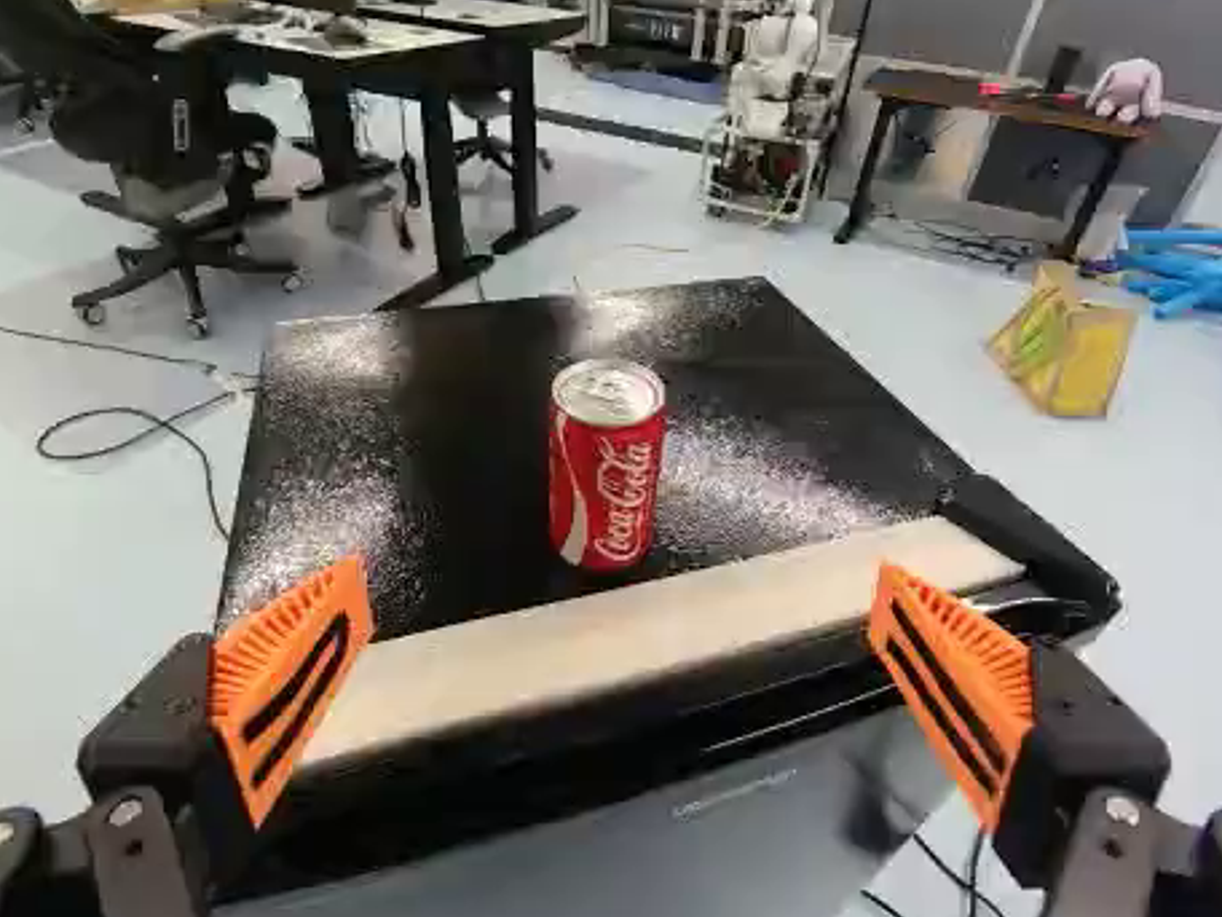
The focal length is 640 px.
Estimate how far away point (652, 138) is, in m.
4.07
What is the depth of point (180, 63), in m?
1.55
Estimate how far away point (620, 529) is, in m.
0.34
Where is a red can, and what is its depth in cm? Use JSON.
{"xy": [606, 403], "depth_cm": 30.4}
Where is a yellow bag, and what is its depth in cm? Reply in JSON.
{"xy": [1059, 347], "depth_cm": 193.3}
